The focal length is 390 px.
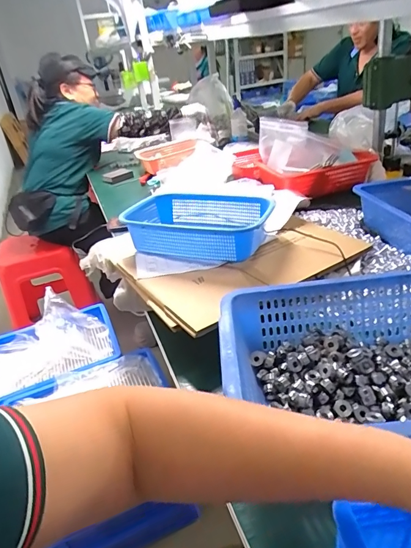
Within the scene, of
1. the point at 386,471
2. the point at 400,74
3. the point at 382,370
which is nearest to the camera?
the point at 386,471

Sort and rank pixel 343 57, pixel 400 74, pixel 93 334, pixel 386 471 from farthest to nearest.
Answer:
1. pixel 343 57
2. pixel 93 334
3. pixel 400 74
4. pixel 386 471

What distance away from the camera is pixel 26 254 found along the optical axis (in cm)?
167.9

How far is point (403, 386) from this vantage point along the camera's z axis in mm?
478

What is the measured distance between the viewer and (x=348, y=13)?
658 millimetres

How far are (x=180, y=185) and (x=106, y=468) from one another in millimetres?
1133

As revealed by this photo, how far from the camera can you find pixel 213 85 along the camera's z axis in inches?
68.76

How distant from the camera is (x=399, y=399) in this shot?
1.541ft

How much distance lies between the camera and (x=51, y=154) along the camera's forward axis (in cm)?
162.8

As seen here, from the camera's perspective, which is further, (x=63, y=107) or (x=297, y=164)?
(x=63, y=107)

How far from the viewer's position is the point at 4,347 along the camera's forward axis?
123.7 cm

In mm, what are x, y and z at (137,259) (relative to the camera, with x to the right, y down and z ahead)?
(-130, -29, 748)

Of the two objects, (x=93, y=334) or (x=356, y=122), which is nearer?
(x=356, y=122)

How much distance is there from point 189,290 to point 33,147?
4.272 ft

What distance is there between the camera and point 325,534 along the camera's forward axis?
0.363m

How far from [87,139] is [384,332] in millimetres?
1306

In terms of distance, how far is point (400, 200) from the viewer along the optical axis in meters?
0.900

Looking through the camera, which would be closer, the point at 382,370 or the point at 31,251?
the point at 382,370

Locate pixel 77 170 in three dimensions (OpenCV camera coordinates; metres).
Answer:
(-0.499, -0.403, 1.518)

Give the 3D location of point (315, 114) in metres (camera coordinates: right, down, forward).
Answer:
(0.493, -0.711, 1.733)

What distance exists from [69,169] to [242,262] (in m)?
1.077

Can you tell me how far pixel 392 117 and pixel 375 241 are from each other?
0.499m

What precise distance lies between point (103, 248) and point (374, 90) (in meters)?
0.812
